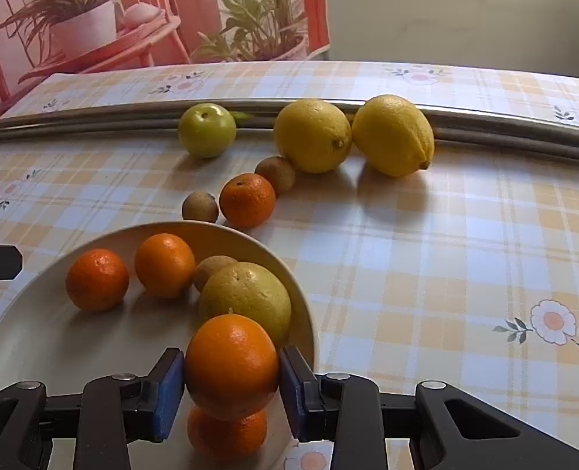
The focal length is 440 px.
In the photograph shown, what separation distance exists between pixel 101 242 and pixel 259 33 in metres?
0.95

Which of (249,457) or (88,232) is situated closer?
(249,457)

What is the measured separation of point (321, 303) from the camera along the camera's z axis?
0.820 ft

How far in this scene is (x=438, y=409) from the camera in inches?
3.12

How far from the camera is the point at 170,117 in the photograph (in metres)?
0.40

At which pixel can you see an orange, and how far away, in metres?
(231, 365), 0.126 metres

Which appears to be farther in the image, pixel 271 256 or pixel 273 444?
pixel 271 256

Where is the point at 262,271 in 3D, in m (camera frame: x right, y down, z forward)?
(-0.013, 0.018, 0.217)

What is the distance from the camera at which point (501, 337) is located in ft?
0.71

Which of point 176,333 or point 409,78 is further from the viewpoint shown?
point 409,78

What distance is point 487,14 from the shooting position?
1177 mm

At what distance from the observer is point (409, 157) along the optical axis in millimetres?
291

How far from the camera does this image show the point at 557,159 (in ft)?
1.04

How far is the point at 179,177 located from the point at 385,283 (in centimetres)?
19.5

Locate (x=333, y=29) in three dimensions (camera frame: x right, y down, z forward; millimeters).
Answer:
(158, -671, 1319)

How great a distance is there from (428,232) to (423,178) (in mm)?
57

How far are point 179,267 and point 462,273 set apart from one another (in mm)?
169

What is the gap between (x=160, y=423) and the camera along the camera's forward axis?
89 mm
